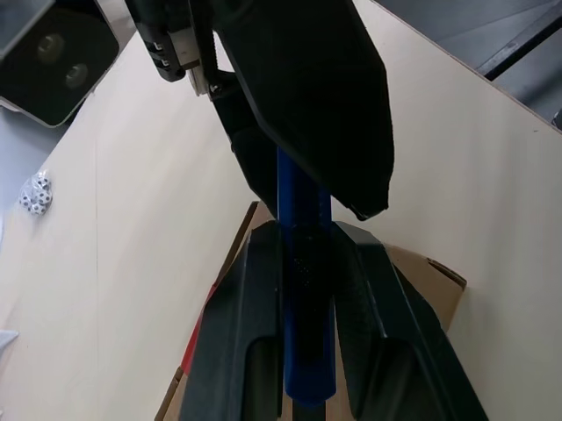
What depth does the camera see the point at (330,301) at? Tell me briefly.
Answer: I'd say 3.5 inches.
Determine the distance from the point at (245,254) to the point at (408,306). Tell me briefly.
Answer: It comes to 1.3 inches.
checking depth order, the point at (44,215) or the point at (516,120) nearer the camera? Tell me briefly.
Answer: I'd say the point at (516,120).
How far into the scene is the point at (245,254), counting from the camera? Tell me briefly.
Answer: Estimated at 3.0 inches.
From the camera's point of view, is the point at (274,288) more than 6 inches away? (yes/no)
Answer: No
How far does the camera sit from the point at (156,60)? Tell me briefly.
Answer: It's about 4.6 inches away.
